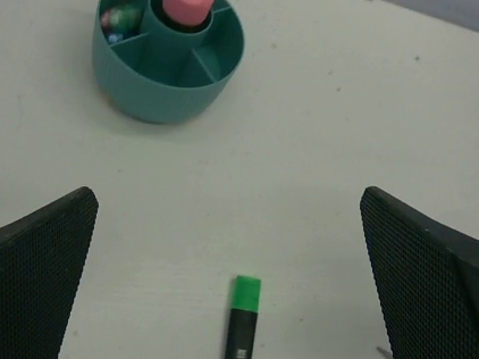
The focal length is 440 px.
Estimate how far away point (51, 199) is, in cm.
41.5
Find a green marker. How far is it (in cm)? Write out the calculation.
Location: (246, 292)
Edges: (227, 334), (254, 338)
Span in the image = √((254 - 227)² + (338 - 334)²) = 27 px
Actual span ≈ 2.6 cm
Distance = focal length · actual span / span in the image = 440 · 2.6 / 27 = 42.4 cm
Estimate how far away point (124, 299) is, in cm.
40.2
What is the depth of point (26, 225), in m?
0.110
